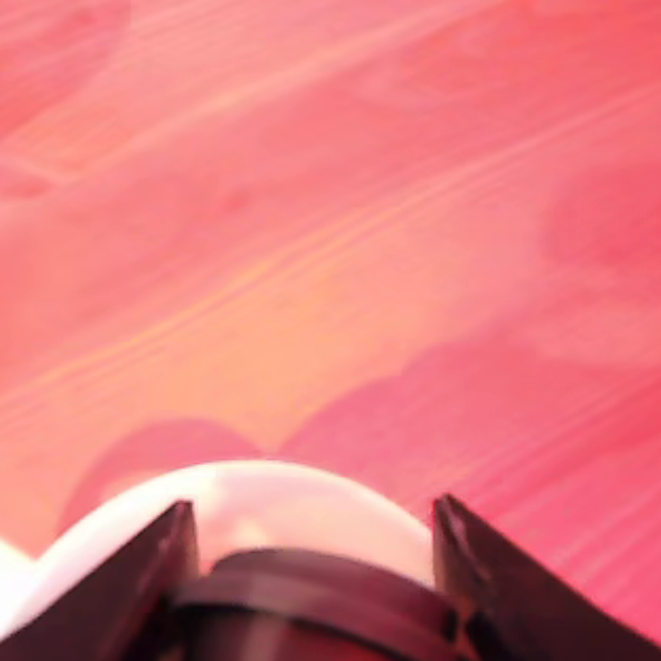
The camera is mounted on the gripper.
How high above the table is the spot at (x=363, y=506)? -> about 7.8 cm
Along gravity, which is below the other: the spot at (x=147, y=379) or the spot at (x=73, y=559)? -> the spot at (x=147, y=379)
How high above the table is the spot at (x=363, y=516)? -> about 7.7 cm
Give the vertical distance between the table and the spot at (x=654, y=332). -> about 0.0 cm
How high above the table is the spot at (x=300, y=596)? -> about 13.1 cm
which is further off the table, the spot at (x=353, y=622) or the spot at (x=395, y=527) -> the spot at (x=353, y=622)
